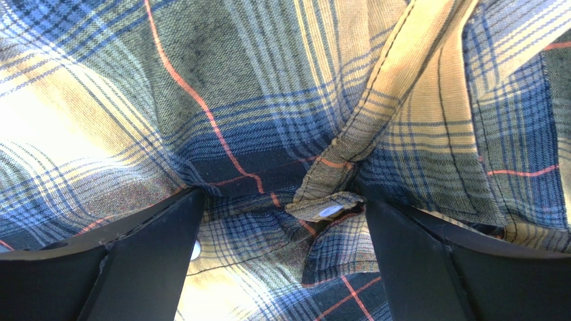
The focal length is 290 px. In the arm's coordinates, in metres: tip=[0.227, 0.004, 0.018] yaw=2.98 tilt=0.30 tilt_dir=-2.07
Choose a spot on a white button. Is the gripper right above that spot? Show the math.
White button: pixel (330, 211)
Going straight down, the gripper lands at: (280, 192)
Offset right in the image ~ 0.023 m
Offset up in the image ~ -0.001 m
Image right, in the arm's axes = (cos(yaw), sin(yaw)) = (cos(2.98), sin(2.98)) = (-0.987, 0.161)
Image up, in the arm's axes = (-sin(yaw), cos(yaw)) = (-0.161, -0.987)
Move = offset right * image right + offset up * image up = 0.023 * (-0.987, 0.161) + (-0.001) * (-0.161, -0.987) = (-0.023, 0.005) m
Target = tip + move = (0.227, 0.004) + (-0.023, 0.005) = (0.204, 0.009) m
Distance to move = sqrt((-0.023)**2 + 0.005**2) = 0.024 m
Lined up (within 0.02 m)? 0.024 >= 0.02, so no
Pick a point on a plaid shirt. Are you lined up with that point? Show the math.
Plaid shirt: pixel (276, 103)
Going straight down, the gripper lands at: (280, 192)
Offset right in the image ~ -0.002 m
Offset up in the image ~ 0.055 m
Image right, in the arm's axes = (cos(yaw), sin(yaw)) = (cos(2.98), sin(2.98)) = (-0.987, 0.161)
Image up, in the arm's axes = (-sin(yaw), cos(yaw)) = (-0.161, -0.987)
Move = offset right * image right + offset up * image up = -0.002 * (-0.987, 0.161) + 0.055 * (-0.161, -0.987) = (-0.007, -0.055) m
Target = tip + move = (0.227, 0.004) + (-0.007, -0.055) = (0.220, -0.051) m
Distance to move = sqrt((-0.007)**2 + (-0.055)**2) = 0.055 m
Lined up (within 0.02 m)? 0.055 >= 0.02, so no
